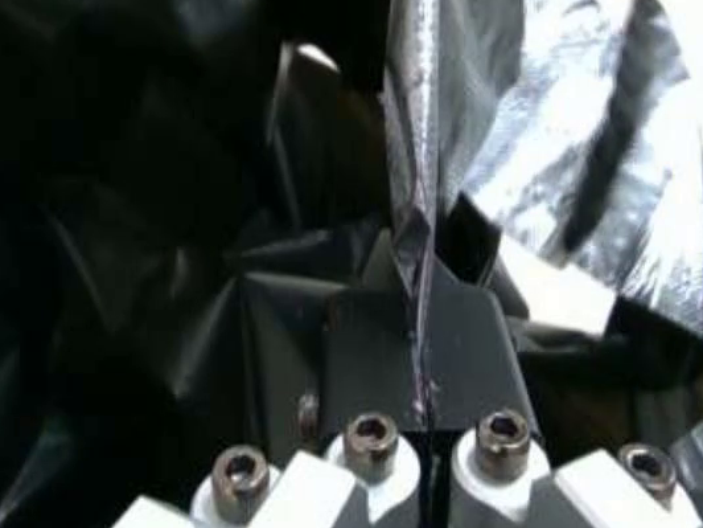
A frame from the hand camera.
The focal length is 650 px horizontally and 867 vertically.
Depth-wise, the surface at (106, 222) or the surface at (364, 389): which comes first?
Answer:
It looks like the surface at (364, 389) is nearer.
Which has the larger distance to the camera, the surface at (54, 238) or the surface at (402, 389)?
Answer:
I'd go with the surface at (54, 238).
Let me know how far beyond the surface at (362, 302) the surface at (148, 199) sits along the viewing direction. No need to be exact.
Answer:
About 3 centimeters further away.
Estimate the distance from the camera to the surface at (144, 15). No need to be exact.
Answer:
14 centimeters, roughly.
Not the pixel distance, the real one: how far is the surface at (364, 389) from the surface at (362, 302)? No need to be exact.
Answer:
Best guess: 2 centimeters.
